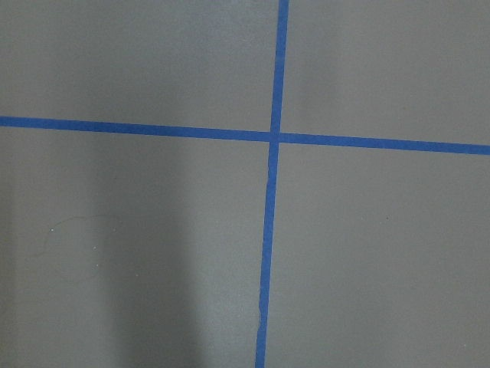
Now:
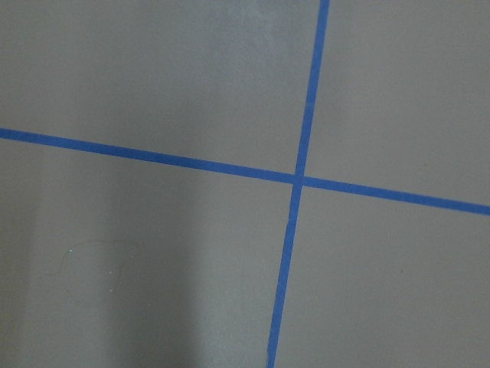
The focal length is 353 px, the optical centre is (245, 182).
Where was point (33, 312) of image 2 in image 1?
[24, 293]
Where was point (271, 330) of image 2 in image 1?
[261, 287]
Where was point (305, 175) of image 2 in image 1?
[281, 131]
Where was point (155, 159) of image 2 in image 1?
[126, 129]
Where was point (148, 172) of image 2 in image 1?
[121, 143]
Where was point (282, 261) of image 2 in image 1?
[266, 219]
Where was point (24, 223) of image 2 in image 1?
[2, 207]
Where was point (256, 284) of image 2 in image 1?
[242, 244]
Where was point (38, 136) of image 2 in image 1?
[5, 117]
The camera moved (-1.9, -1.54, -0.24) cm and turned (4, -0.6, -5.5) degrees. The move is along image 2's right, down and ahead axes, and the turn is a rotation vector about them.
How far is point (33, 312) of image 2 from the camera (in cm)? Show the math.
In image 1: (24, 293)
Lens distortion: small
With the camera's turn undone = (24, 293) rotated by (-4, 0.6, 5.5) degrees = (13, 298)
Shift in x = 13 − 33 = -20 px
Pixels from centre = 13 − 245 = -232 px
Depth = (focal length × move right − pixels from centre × move ahead) / shift = (353 × (-1.9) − (-232) × (-0.24)) / (-20) = (-670.7 − 55.68) / (-20) = -726.38 / (-20) = 36.3 cm
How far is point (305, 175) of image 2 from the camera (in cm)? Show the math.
In image 1: (281, 131)
Lens distortion: small
With the camera's turn undone = (281, 131) rotated by (-4, 0.6, 5.5) degrees = (288, 160)
Shift in x = 288 − 305 = -17 px
Pixels from centre = 288 − 245 = 43 px
Depth = (focal length × move right − pixels from centre × move ahead) / shift = (353 × (-1.9) − 43 × (-0.24)) / (-17) = (-670.7 − (-10.32)) / (-17) = -660.38 / (-17) = 38.8 cm
